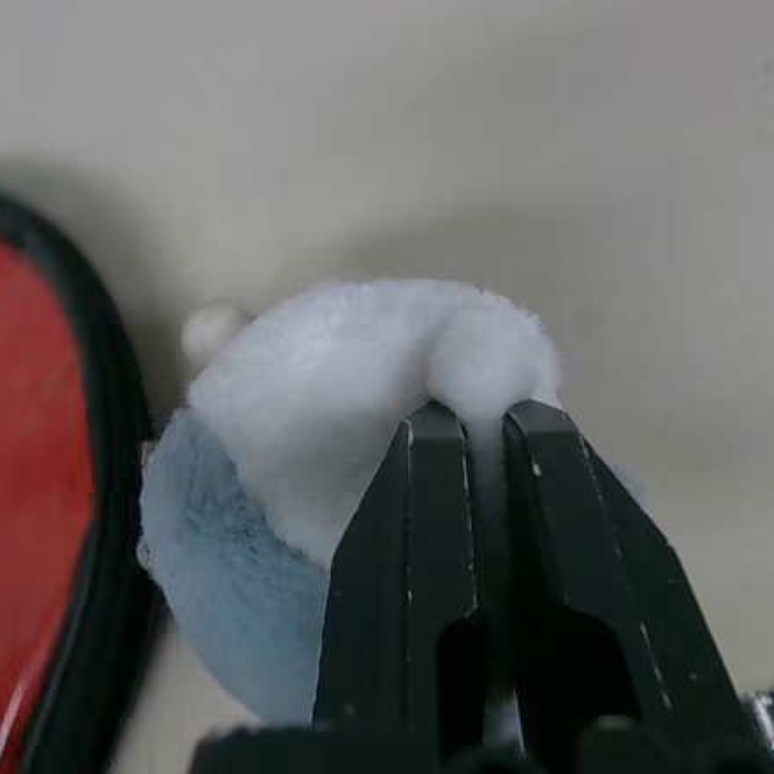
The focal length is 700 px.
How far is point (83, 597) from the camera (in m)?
0.164
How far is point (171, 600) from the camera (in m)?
0.110
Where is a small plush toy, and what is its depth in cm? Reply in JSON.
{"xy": [262, 467], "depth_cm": 10.5}
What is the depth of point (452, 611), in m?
0.059
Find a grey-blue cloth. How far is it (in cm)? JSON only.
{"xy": [247, 597], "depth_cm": 10.1}
